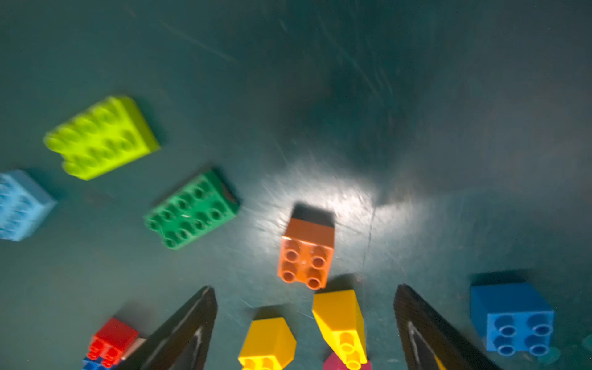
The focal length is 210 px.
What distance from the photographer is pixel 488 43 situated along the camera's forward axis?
0.09 metres

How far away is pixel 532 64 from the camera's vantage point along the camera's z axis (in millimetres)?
93

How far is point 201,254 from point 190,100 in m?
0.11

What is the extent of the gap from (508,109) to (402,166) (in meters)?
0.05

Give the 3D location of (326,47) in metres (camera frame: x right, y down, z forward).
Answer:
(0.013, -0.062, 0.104)

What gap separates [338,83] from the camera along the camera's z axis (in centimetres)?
10.8

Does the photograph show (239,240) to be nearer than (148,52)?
No

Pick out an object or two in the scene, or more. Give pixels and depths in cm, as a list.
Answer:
- green mat (449, 128): 10.8 cm
- orange brick (306, 256): 13.0 cm

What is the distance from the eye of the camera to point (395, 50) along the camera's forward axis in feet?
0.33

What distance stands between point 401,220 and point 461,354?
0.248 feet

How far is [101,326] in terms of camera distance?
0.24 m

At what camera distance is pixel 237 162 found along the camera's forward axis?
13.4 centimetres

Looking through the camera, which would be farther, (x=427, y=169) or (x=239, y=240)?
(x=239, y=240)

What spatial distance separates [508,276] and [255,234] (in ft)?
0.55

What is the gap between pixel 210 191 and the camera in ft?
0.44

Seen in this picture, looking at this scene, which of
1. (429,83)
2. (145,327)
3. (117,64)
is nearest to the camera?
(429,83)

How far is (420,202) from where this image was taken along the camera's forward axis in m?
0.12

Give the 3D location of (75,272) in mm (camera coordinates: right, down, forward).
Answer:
(-226, 85, 209)
